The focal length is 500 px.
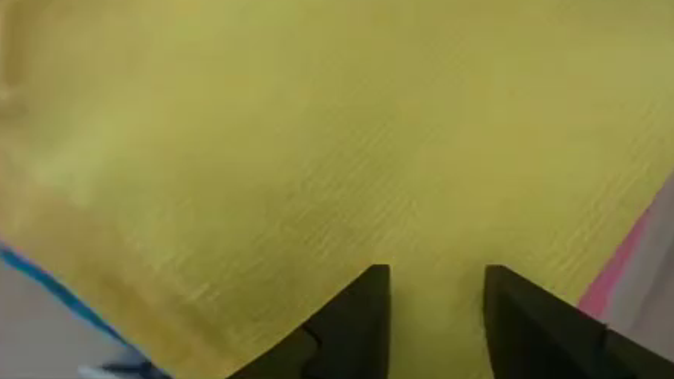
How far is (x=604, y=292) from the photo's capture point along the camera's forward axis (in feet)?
0.42

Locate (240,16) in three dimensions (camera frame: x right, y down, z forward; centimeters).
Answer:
(-2.7, -4.9, 14.8)

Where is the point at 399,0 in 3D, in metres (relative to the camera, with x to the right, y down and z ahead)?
(0.019, -0.055, 0.146)

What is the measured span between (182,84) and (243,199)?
0.04 m

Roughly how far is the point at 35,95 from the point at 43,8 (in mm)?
27

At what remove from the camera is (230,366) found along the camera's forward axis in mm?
116

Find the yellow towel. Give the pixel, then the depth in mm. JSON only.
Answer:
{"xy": [364, 110], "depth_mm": 135}

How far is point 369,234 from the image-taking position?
0.12 metres

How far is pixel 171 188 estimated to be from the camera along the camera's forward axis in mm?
129

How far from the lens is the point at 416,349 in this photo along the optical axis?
114mm

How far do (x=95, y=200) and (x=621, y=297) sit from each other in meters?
0.14

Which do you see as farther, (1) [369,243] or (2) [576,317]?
(1) [369,243]

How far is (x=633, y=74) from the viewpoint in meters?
0.13

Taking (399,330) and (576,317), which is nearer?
(576,317)

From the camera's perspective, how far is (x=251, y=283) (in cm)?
12.1

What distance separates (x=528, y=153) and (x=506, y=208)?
0.68 inches

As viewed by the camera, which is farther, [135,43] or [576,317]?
[135,43]

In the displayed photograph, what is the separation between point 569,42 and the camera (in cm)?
14.0
